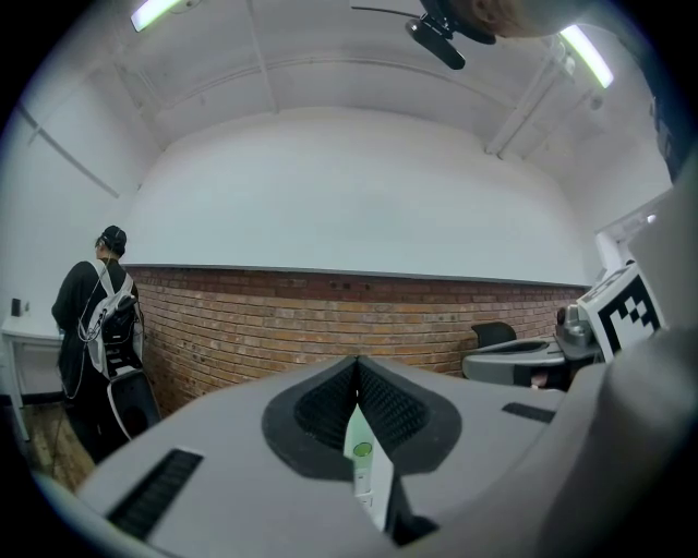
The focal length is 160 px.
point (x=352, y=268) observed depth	31.4 in
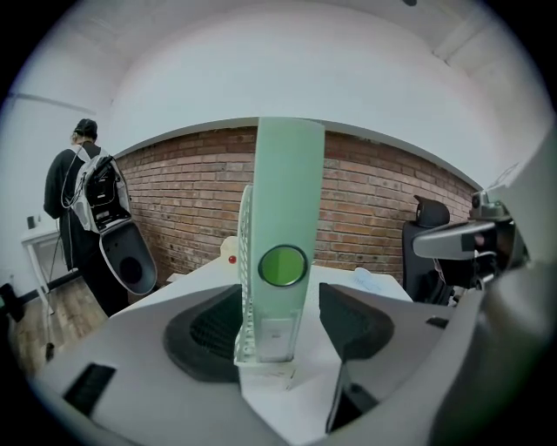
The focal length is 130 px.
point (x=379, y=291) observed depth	14.9 in
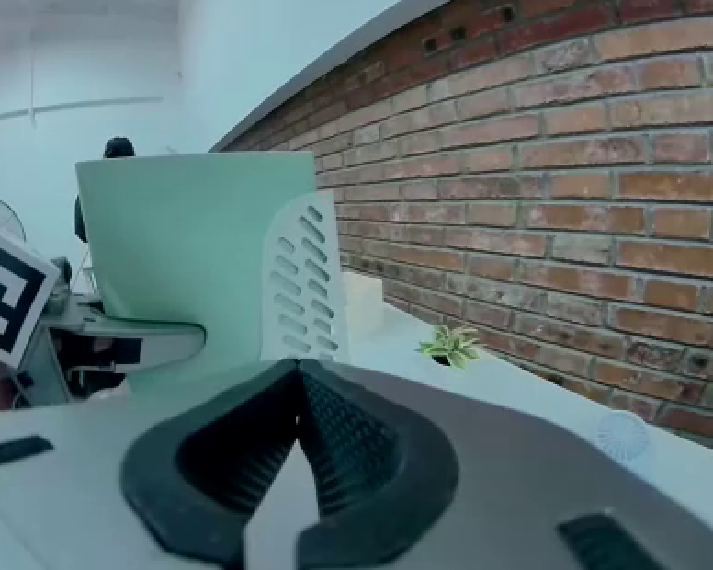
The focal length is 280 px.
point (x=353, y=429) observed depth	3.3 in
